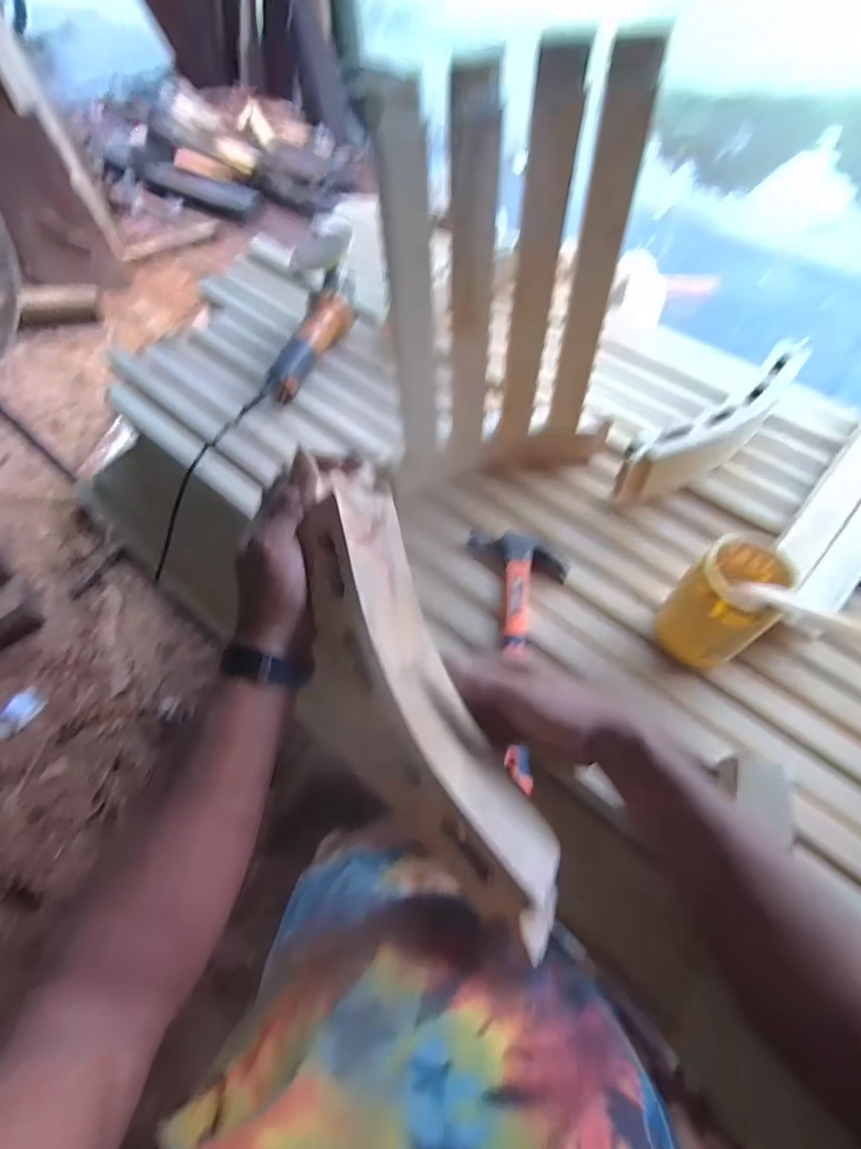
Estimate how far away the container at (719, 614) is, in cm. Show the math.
Opposite edges: (669, 657), (776, 550)
Real span ≈ 16.5 cm
Span in pixels = √((776 − 669)² + (657 − 550)²) = 151 px
Focal length ≈ 520 px
Distance from the camera = focal length × real span / span in pixels = 520 × 16.5 / 151 = 56.8 cm
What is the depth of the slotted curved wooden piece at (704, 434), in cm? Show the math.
Opposite edges: (613, 487), (803, 365)
Real span ≈ 30.5 cm
Span in pixels = √((803 − 613)² + (487 − 365)²) = 226 px
Distance from the camera = focal length × real span / span in pixels = 520 × 30.5 / 226 = 70.2 cm
